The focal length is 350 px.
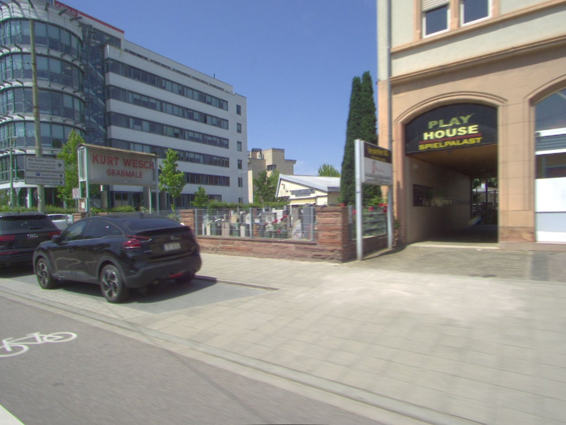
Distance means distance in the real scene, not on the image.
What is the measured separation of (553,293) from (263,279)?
500cm

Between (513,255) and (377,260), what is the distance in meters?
3.21

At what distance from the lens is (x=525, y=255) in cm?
827

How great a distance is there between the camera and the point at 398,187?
10629mm

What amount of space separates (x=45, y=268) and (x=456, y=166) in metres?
14.0

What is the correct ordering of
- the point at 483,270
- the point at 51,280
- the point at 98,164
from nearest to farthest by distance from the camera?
the point at 483,270 < the point at 51,280 < the point at 98,164

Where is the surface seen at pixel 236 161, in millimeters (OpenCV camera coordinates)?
(-8137, -8655, 61341)

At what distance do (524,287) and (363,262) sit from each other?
3.42 meters

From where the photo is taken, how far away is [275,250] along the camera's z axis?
9.60 m

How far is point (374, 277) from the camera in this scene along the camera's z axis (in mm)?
7094

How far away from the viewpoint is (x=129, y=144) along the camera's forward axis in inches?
1744

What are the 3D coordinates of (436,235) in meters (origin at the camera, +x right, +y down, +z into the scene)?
(5.90, 0.86, 13.30)

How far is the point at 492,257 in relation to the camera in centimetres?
835

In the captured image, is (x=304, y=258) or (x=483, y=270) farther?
(x=304, y=258)

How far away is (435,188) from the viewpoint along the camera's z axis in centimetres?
1335

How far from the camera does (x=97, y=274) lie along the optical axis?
6373 mm

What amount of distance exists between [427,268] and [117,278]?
6.20 m

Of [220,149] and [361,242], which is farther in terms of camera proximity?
[220,149]

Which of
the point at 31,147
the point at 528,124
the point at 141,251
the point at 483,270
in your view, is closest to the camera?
the point at 141,251

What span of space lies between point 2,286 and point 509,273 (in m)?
11.1

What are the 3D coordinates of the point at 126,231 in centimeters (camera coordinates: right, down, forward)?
(-279, 33, 620)

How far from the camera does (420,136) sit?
10528mm
